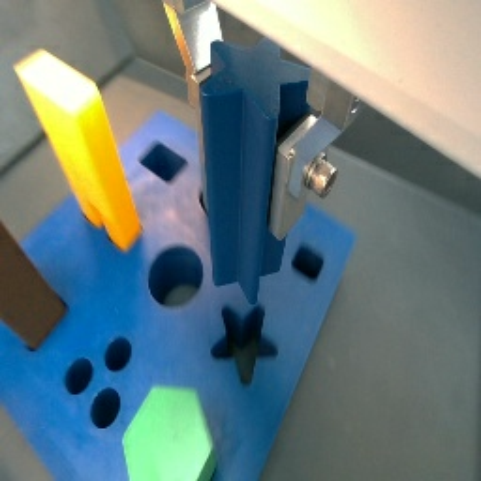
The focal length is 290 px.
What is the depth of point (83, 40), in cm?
41.6
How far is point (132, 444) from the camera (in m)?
0.13
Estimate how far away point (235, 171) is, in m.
0.13
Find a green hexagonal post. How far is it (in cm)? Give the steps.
Position in the image: (170, 438)
Edge pixels: (124, 434), (209, 434)
Apparent span = 209 - 124 = 85 px
True span: about 3.9 cm
Distance = focal length * true span / apparent span = 290 * 3.9 / 85 = 13.3 cm
